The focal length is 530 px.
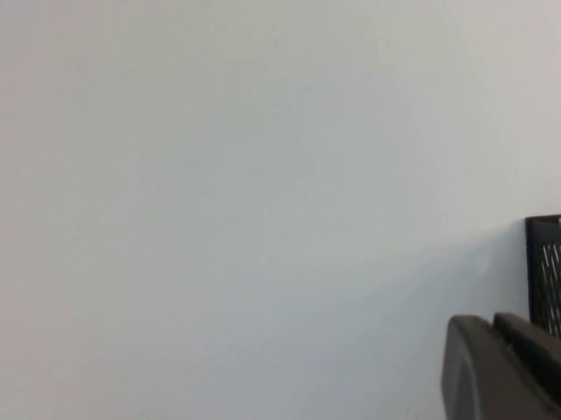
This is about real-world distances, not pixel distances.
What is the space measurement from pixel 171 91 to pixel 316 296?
27.9cm

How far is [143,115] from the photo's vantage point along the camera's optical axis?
1.937 feet

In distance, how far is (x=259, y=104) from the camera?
589mm

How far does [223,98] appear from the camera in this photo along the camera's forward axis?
589 mm

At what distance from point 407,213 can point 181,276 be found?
0.858 feet

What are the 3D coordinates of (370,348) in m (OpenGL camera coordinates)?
(0.104, -0.148, -0.593)

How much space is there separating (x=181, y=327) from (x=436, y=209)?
0.313 meters

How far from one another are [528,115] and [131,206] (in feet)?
1.484

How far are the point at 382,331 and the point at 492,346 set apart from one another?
20.32 inches

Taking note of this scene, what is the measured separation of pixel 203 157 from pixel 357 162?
171 millimetres

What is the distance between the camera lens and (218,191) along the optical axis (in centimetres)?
59.1

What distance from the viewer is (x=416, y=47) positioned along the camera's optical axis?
0.589 metres

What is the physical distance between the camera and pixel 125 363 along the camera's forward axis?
1.959 feet

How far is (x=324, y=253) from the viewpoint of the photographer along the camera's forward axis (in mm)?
587

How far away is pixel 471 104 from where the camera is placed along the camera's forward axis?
589mm

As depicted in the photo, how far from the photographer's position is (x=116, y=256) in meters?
0.596

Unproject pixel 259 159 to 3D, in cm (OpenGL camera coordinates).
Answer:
(-1.9, 6.4, -59.0)

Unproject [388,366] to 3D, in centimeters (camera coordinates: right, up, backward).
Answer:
(12.5, -16.7, -59.5)
